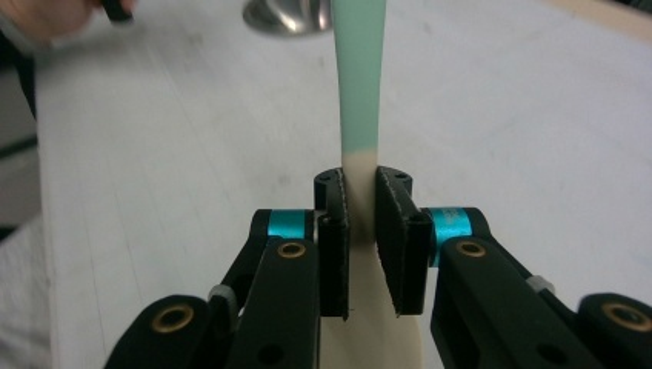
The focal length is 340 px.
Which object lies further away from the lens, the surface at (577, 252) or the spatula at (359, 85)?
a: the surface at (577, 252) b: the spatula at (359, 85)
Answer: a: the surface at (577, 252)
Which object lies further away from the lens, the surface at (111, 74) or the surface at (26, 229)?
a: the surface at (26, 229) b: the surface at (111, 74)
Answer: b: the surface at (111, 74)
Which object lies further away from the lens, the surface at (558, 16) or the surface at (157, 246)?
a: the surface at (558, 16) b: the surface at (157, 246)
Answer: a: the surface at (558, 16)
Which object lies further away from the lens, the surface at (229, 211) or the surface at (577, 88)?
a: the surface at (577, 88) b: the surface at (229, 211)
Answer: a: the surface at (577, 88)
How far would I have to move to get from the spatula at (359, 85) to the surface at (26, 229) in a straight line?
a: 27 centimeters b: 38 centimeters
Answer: a: 27 centimeters
